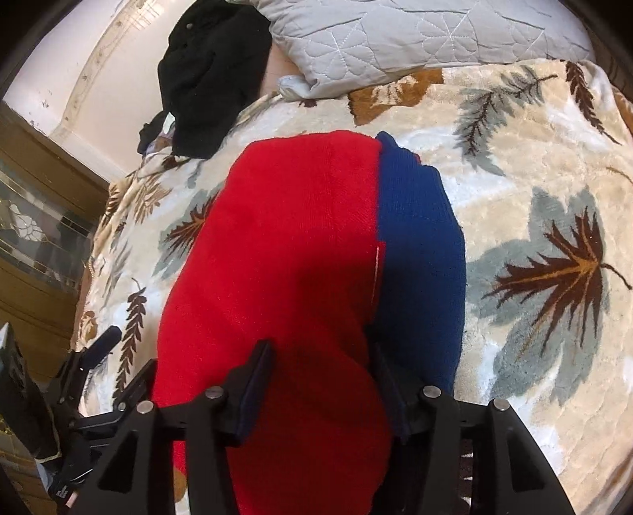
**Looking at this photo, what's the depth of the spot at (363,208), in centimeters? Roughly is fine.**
13 cm

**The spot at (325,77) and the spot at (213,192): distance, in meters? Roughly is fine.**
0.20 m

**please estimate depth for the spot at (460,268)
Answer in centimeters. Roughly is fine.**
11 cm

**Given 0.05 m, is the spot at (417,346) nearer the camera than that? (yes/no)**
No

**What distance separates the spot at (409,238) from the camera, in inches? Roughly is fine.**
5 in

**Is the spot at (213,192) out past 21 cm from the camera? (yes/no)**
Yes

